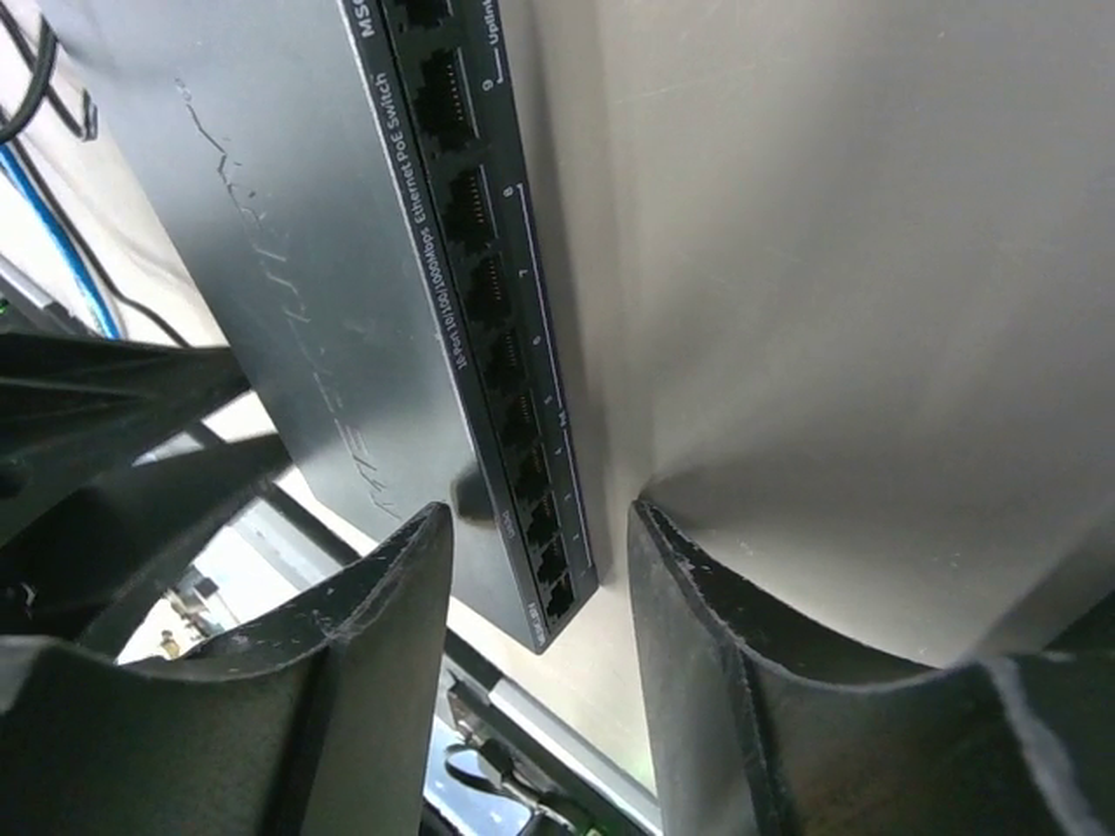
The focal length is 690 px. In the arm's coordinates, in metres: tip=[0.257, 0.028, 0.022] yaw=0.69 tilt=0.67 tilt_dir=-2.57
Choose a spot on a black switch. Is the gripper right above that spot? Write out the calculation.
Black switch: at (314, 263)
Spot straight below the gripper: (540, 516)
Offset right in the image ≈ -0.045 m
Offset up in the image ≈ 0.050 m
Image right, in the arm's axes = (cos(yaw), sin(yaw)) = (cos(0.69), sin(0.69)) = (0.771, 0.637)
Image up, in the arm's axes = (-sin(yaw), cos(yaw)) = (-0.637, 0.771)
Move = offset right × image right + offset up × image up = -0.045 × (0.771, 0.637) + 0.050 × (-0.637, 0.771) = (-0.067, 0.010) m
Target = tip + move = (0.257, 0.028) + (-0.067, 0.010) = (0.190, 0.038) m
Length of the move = √((-0.067)² + 0.010²) = 0.068 m
Lined up (within 0.02 m)? 0.068 ≥ 0.02, so no
